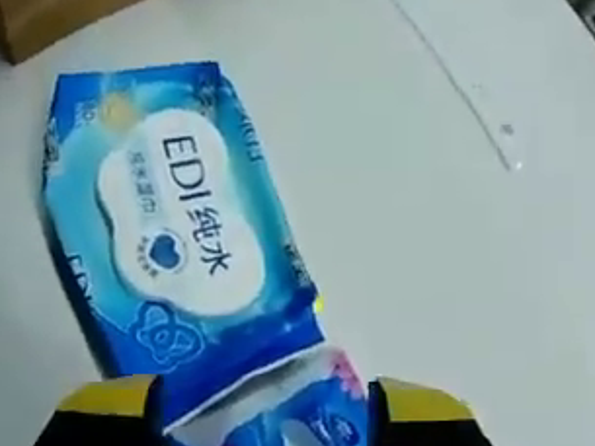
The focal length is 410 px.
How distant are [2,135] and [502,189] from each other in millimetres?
397

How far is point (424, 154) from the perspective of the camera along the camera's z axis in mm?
320

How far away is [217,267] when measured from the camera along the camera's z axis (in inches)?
7.67

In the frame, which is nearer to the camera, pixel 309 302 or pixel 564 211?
pixel 309 302

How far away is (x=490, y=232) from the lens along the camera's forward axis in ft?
1.052

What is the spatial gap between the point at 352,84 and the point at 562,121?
12.91 inches

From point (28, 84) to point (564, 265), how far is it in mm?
485

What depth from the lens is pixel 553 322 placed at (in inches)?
12.58

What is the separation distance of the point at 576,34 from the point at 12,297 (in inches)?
36.52

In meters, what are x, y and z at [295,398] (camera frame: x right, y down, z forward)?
(0.000, 0.078, 0.172)

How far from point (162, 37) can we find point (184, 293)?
194mm

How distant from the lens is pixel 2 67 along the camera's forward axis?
0.214 m

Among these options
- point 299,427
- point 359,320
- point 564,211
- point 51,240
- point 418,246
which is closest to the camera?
point 299,427

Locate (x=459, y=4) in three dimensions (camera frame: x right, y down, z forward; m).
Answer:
(0.212, -0.270, 0.442)

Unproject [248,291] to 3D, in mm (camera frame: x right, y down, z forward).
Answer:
(-23, 34, 199)

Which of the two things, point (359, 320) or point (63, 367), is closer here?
point (63, 367)

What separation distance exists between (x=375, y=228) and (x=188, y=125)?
142mm

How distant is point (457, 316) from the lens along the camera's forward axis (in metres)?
0.281

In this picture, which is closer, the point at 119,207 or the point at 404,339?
the point at 119,207

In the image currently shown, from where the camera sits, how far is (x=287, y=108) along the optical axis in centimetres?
28.6

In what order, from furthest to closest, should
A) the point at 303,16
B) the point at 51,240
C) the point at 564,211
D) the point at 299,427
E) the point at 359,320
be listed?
the point at 564,211 → the point at 303,16 → the point at 359,320 → the point at 51,240 → the point at 299,427

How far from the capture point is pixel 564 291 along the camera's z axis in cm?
33.9

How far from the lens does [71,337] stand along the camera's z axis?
0.187m
